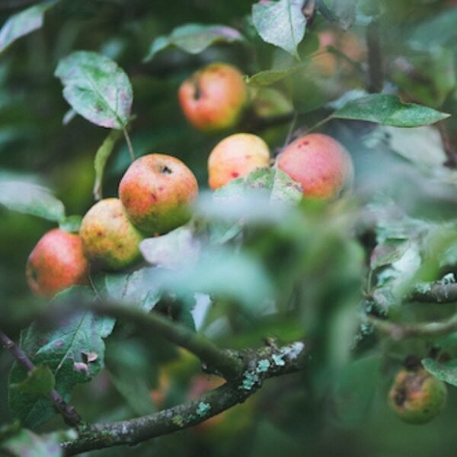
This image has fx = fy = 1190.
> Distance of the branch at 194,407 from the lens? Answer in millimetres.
813 millimetres
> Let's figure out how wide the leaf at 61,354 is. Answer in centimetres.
5.9 centimetres
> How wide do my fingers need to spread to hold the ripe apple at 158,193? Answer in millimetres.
55 millimetres
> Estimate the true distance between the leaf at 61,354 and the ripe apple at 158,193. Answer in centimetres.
13.2 centimetres
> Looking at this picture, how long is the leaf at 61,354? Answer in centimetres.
10.1 centimetres
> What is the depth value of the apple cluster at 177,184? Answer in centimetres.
83.0 centimetres
